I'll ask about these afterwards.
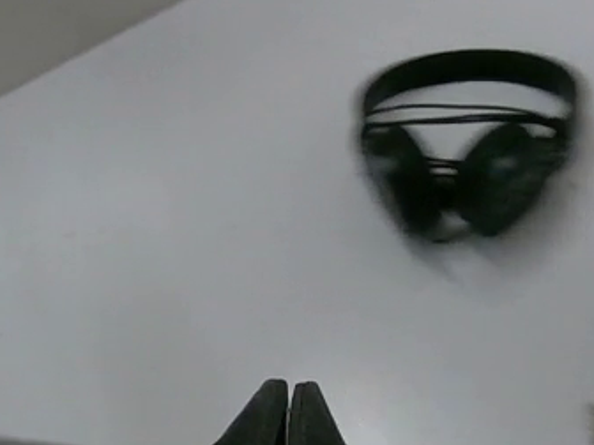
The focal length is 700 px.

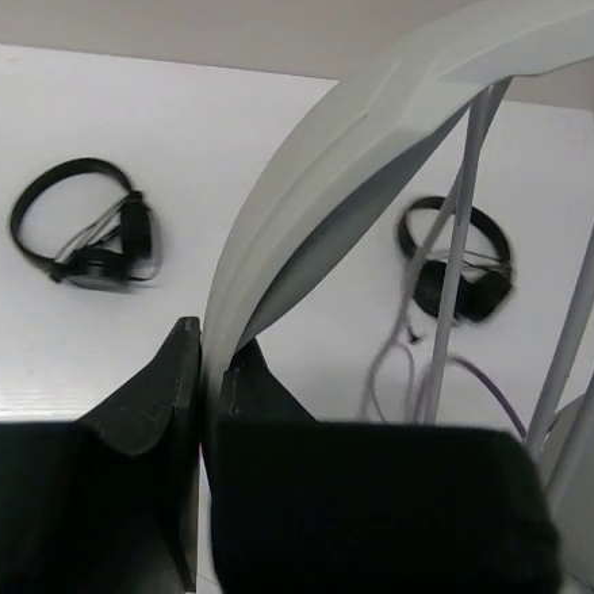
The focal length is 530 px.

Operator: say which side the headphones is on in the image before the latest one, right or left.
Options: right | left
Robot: right
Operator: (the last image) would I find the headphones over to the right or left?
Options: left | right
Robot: left
